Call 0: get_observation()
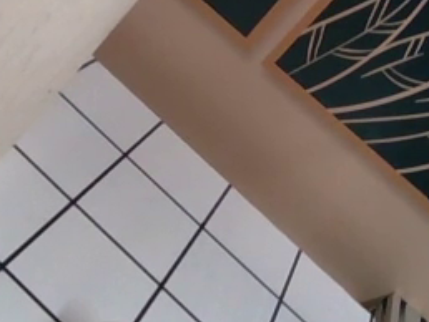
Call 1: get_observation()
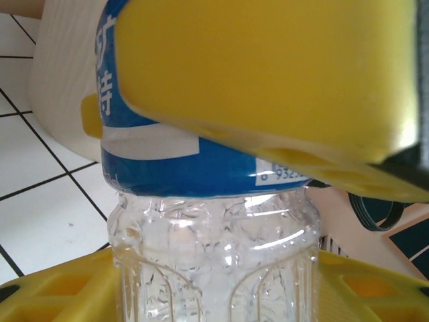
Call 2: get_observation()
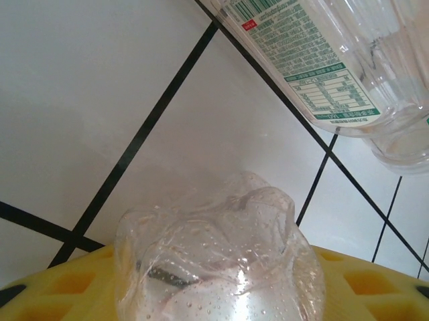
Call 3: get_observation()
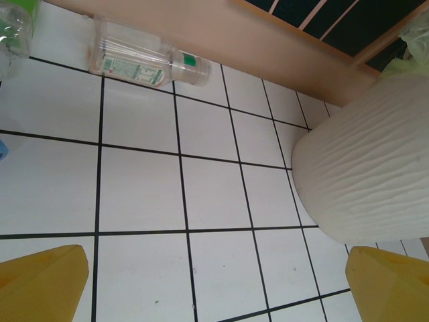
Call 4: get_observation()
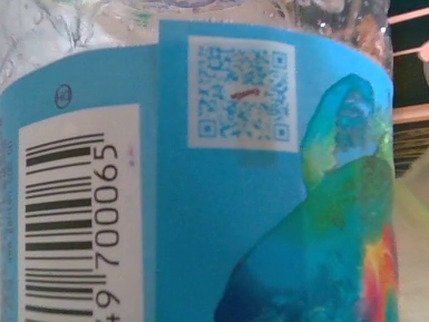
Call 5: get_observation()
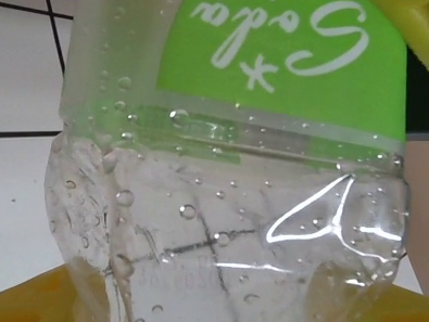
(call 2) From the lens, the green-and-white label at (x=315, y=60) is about 9.8 cm away.
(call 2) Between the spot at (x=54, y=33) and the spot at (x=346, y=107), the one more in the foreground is the spot at (x=54, y=33).
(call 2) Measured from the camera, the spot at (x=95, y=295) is 6.4 cm away.
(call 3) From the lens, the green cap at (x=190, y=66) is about 36.6 cm away.
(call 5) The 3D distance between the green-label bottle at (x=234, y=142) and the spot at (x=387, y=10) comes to 3.4 cm.
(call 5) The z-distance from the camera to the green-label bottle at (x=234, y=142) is 5.6 cm.
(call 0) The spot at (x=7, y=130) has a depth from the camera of 39.5 cm.
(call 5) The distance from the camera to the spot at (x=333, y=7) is 6.1 cm.
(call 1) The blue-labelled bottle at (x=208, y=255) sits 6.3 cm from the camera.
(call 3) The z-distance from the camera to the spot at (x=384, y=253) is 8.4 cm.
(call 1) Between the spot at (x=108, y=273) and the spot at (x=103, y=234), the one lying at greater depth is the spot at (x=103, y=234).
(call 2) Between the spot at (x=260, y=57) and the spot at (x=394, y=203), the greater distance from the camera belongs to the spot at (x=394, y=203).
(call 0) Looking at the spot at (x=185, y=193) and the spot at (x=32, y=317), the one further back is the spot at (x=185, y=193).
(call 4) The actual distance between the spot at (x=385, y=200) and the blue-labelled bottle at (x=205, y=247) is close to 2.9 cm.
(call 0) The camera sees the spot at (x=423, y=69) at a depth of 67.6 cm.
